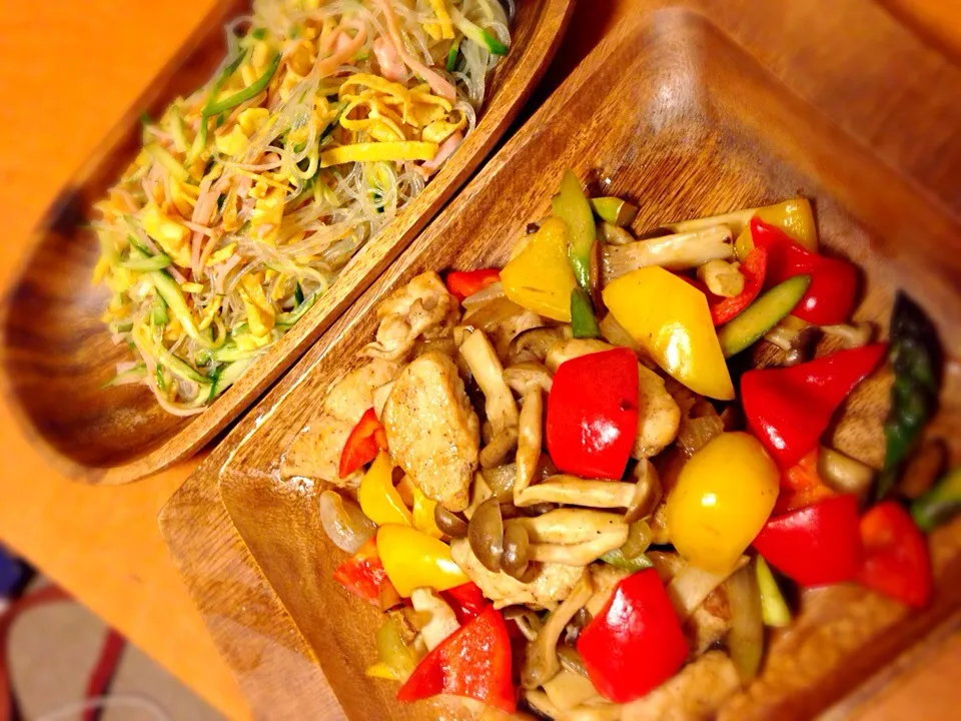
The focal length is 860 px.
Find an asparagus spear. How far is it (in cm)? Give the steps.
Position in the image: (908, 388)
Endpoints: (880, 500), (918, 307)
Span in the image = √((918 − 880)² + (500 − 307)²) = 197 px
Physical span ≈ 4.8 cm
Depth = focal length × physical span / span in the image = 860 × 4.8 / 197 = 21.0 cm
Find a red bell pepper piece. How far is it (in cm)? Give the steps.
Position in the image: (802, 399)
Endpoints: (753, 433), (885, 343)
Span in the image = √((885 − 753)² + (433 − 343)²) = 160 px
Physical span ≈ 4.5 cm
Depth = focal length × physical span / span in the image = 860 × 4.5 / 160 = 24.2 cm
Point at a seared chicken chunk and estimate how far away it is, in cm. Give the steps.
Position in the image: (433, 430)
Endpoints: (419, 355), (451, 510)
Span in the image = √((451 − 419)² + (510 − 355)²) = 158 px
Physical span ≈ 5.0 cm
Depth = focal length × physical span / span in the image = 860 × 5.0 / 158 = 27.2 cm
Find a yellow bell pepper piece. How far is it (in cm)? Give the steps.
Position in the image: (722, 501)
Endpoints: (693, 563), (752, 436)
Span in the image = √((752 − 693)² + (563 − 436)²) = 140 px
Physical span ≈ 3.9 cm
Depth = focal length × physical span / span in the image = 860 × 3.9 / 140 = 24.0 cm
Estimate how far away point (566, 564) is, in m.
0.259
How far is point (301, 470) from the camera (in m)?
0.295
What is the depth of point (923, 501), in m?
0.194
